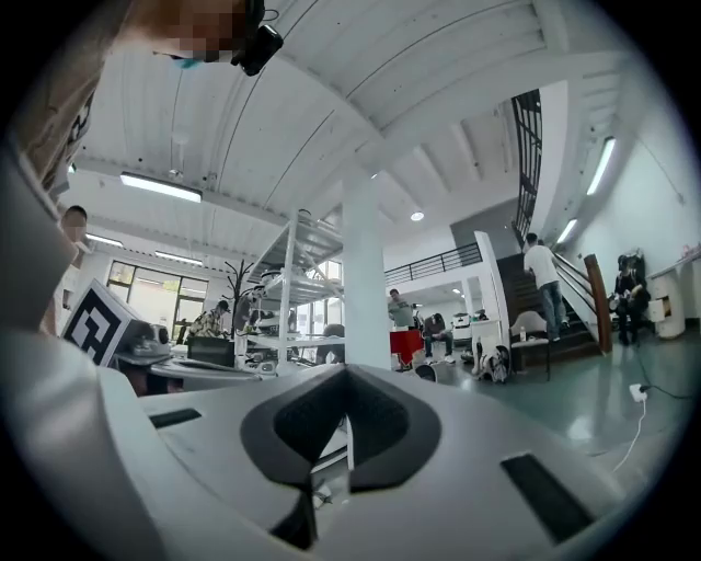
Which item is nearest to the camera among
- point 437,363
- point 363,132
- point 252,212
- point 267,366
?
point 363,132

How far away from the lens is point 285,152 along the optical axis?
4.464 ft

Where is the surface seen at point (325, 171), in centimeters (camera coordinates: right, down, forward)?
(-26.8, -119.7, 163.8)

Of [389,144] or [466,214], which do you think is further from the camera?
[466,214]

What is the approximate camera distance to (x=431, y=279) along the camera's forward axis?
5543 millimetres

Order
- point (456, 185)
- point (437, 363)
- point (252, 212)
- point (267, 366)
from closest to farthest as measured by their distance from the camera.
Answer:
1. point (267, 366)
2. point (252, 212)
3. point (437, 363)
4. point (456, 185)

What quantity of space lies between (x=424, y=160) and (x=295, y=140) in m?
4.217

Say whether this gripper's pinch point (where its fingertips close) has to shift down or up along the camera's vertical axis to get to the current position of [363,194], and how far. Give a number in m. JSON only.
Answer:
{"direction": "up", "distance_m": 0.770}

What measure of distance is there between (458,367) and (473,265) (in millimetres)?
3768

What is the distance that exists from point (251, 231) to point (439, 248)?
5790mm

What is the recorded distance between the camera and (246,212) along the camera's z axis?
1950 millimetres

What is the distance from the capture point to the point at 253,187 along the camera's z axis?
5.698 ft

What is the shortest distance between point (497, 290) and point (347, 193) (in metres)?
2.197

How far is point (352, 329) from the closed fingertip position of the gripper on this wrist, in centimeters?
98.1

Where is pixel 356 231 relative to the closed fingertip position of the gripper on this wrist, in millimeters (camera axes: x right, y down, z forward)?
(56, -406, 1096)

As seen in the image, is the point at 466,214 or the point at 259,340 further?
the point at 466,214

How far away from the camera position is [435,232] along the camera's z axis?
5691mm

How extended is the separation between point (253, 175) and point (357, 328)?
1.980 m

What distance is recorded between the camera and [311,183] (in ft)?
5.851

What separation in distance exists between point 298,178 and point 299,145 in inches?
16.57

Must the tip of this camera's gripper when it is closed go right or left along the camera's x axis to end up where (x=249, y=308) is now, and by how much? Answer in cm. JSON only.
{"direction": "left", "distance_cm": 80.8}

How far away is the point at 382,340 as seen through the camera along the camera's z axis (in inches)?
41.41

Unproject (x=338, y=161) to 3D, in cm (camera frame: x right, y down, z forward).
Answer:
(-11.5, -123.9, 152.6)

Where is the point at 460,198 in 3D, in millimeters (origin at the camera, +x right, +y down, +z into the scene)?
(4004, -2904, 4981)

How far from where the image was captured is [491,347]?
1.602 m

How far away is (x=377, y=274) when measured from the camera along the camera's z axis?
117.0 cm

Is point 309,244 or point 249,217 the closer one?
point 309,244
